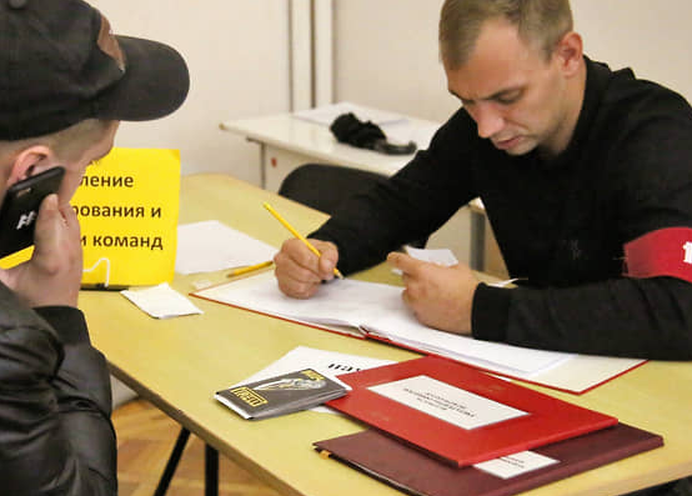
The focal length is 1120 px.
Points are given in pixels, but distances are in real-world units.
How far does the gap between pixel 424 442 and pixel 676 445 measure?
1.09ft

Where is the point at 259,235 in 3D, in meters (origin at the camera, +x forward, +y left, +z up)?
(2.42, 0.19, 0.03)

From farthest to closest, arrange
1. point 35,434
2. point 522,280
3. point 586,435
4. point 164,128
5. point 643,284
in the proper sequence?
point 164,128 > point 522,280 > point 643,284 > point 586,435 > point 35,434

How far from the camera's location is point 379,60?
13.8 feet

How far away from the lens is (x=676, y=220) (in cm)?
180

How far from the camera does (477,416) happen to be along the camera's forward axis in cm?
147

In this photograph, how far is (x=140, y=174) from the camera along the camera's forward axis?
2117 millimetres

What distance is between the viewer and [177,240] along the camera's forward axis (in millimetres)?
2353

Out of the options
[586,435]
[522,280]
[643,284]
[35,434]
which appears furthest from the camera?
[522,280]

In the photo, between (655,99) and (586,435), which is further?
(655,99)

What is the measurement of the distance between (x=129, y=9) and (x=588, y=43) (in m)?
1.52

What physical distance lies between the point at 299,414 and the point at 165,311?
1.68ft

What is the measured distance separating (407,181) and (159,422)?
1.54m

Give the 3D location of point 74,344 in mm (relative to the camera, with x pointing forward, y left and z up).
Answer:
(1469, 361, -128)

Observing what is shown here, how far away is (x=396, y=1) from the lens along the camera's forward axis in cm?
409

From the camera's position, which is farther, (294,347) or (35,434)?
(294,347)

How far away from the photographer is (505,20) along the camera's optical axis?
1.87 m

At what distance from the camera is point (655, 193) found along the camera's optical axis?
1836mm

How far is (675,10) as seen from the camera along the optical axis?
10.2 ft

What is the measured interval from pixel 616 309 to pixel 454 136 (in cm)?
68

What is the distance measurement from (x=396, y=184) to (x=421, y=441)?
3.35ft

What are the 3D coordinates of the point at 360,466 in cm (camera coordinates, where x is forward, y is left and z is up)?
(135, -2, -27)

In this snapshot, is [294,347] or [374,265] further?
[374,265]
